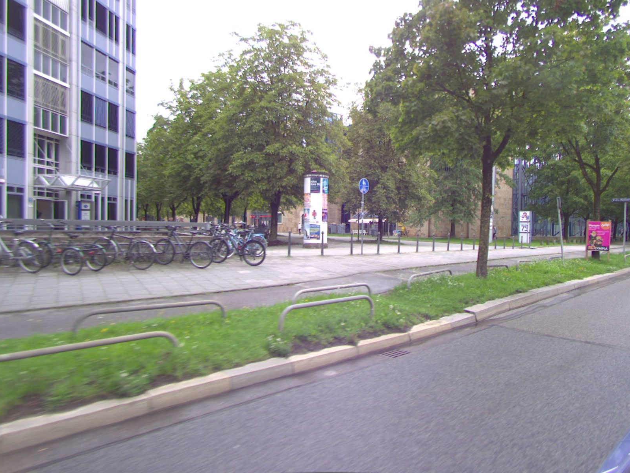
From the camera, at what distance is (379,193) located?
28.2 metres

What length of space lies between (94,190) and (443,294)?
26493mm

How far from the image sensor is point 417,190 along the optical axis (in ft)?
96.8

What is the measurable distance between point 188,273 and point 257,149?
14.9 m

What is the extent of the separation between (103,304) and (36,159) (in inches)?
909

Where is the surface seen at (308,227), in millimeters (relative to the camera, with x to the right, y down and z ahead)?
(-355, -479, 21874)

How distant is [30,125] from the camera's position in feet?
74.7

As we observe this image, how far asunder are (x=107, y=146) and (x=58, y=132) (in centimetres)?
363

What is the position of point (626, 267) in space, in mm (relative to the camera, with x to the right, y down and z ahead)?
(12315, 1167, 14940)

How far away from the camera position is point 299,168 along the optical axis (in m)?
21.8

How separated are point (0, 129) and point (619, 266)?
2940 cm

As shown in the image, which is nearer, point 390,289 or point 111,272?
point 390,289

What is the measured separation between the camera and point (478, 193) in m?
39.1

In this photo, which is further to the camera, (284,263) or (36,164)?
(36,164)

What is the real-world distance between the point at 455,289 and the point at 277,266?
5190mm

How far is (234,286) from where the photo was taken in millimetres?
8375

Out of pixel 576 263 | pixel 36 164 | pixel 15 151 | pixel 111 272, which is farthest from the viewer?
pixel 36 164

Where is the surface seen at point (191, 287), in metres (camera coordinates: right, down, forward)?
(-2.52, 1.00, 8.15)

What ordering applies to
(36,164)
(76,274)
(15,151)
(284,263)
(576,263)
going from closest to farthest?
(76,274) → (284,263) → (576,263) → (15,151) → (36,164)

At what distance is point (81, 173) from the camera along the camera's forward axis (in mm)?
26350

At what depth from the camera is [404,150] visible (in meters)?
11.8

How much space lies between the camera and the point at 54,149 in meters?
25.7
